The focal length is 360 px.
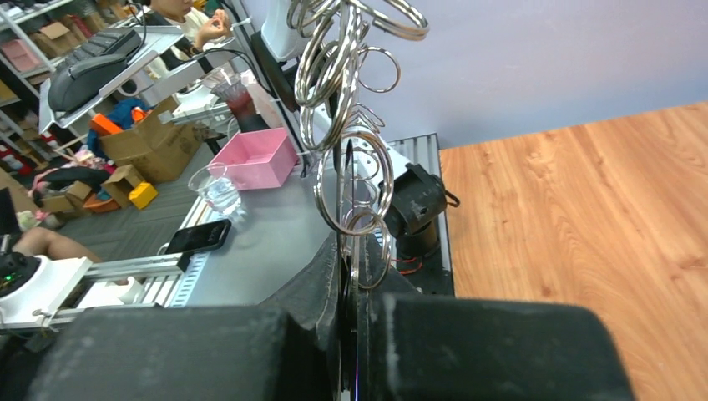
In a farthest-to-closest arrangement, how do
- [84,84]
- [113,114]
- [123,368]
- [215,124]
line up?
[113,114] > [215,124] > [84,84] > [123,368]

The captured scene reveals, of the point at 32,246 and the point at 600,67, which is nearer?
the point at 600,67

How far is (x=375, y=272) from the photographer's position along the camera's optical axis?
0.323 ft

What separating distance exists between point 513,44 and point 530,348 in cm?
72.5

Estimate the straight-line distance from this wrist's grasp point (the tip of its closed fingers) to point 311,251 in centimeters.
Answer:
50.4

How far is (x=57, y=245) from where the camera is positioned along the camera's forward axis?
5.686 feet

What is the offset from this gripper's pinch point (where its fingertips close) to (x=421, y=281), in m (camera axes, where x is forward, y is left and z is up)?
(0.373, -0.109, -0.102)

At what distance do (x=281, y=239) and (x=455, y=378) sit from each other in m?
0.68

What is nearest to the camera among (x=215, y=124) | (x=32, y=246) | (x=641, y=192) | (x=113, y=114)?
(x=641, y=192)

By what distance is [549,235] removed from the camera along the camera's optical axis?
520 mm

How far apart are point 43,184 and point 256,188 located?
3068mm

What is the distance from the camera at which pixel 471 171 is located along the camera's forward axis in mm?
667

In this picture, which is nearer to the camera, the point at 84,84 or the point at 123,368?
the point at 123,368

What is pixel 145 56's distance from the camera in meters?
0.41

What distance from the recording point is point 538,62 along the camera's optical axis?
65.1 cm

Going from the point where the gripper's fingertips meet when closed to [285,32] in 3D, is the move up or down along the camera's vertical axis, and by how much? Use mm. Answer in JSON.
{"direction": "up", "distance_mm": 233}

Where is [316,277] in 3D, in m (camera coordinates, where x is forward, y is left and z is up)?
(0.095, 0.009, -0.021)

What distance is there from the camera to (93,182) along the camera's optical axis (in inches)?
112.90

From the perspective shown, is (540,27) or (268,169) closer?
(540,27)

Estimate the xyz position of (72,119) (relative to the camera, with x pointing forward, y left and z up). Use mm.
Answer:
(400, 314, 89)

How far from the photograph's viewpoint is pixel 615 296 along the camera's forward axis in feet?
1.41

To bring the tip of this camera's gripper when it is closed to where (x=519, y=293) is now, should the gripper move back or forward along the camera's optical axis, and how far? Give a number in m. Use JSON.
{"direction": "forward", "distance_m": 0.322}

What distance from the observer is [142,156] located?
2733mm

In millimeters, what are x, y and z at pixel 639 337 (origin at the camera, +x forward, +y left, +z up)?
(393, -321, -154)

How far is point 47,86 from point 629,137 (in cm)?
86.7

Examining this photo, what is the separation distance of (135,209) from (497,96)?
281.0cm

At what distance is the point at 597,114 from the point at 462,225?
0.39 m
